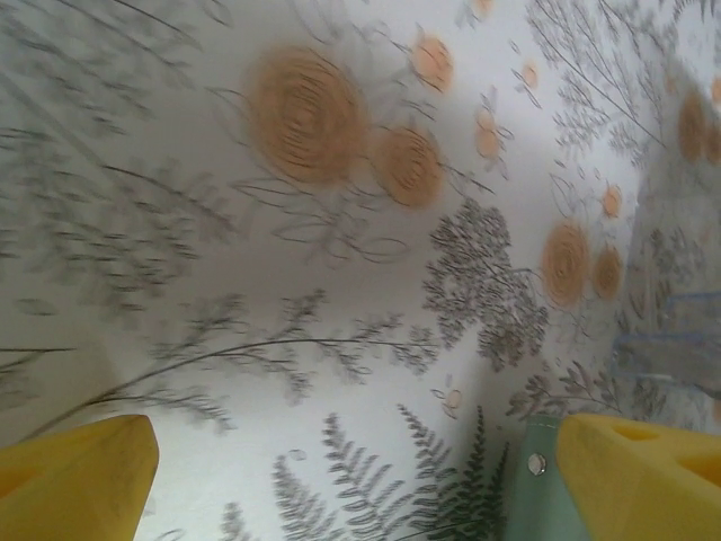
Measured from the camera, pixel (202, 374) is 12 cm away.
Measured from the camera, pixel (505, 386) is 19 cm away.
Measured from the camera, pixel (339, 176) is 14 cm away.
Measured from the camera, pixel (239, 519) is 12 cm away.
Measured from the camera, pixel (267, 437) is 13 cm away.
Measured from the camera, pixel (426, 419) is 16 cm away.
